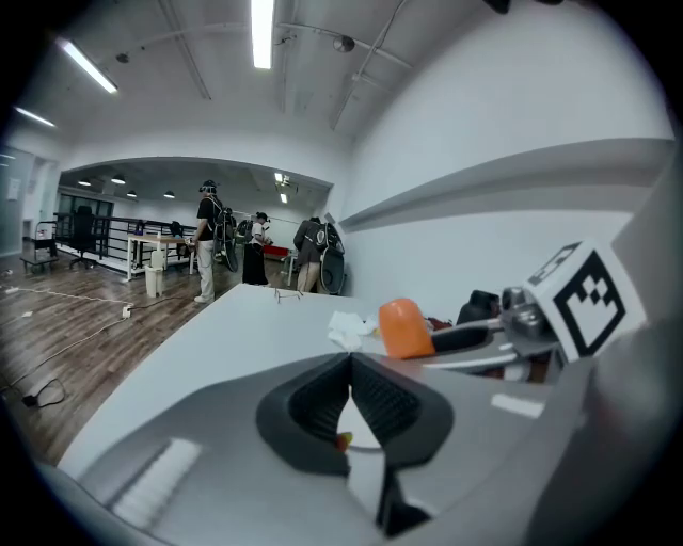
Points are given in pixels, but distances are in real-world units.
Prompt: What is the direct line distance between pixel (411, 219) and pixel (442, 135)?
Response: 57.6cm

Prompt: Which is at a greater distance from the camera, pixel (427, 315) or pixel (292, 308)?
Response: Pixel (427, 315)

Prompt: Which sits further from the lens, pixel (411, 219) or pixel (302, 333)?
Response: Pixel (411, 219)

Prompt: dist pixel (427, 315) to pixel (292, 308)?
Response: 71.7cm

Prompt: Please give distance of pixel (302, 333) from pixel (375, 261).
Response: 118.1cm

